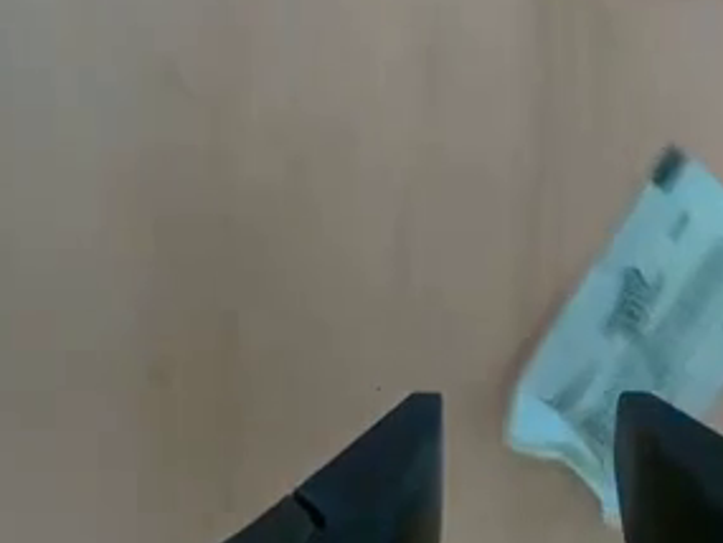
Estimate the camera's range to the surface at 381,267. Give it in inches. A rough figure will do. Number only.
5
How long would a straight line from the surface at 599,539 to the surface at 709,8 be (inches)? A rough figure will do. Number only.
4
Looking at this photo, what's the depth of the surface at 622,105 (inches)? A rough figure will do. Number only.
6
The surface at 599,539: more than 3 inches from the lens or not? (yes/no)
Yes.
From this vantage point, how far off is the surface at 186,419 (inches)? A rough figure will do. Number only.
5
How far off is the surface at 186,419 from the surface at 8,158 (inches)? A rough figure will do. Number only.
2
